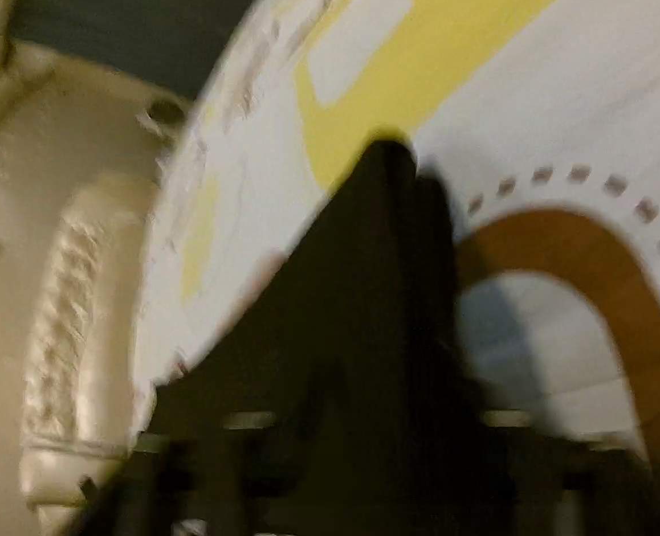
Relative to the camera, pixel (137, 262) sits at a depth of 1.6 m.
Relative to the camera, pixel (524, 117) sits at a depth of 0.1 m.
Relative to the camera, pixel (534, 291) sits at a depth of 0.1 m.
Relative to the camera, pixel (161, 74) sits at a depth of 2.4 m.
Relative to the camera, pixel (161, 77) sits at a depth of 2.5 m.
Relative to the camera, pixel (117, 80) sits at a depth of 2.4 m.
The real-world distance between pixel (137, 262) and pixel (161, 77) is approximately 1.8 m.
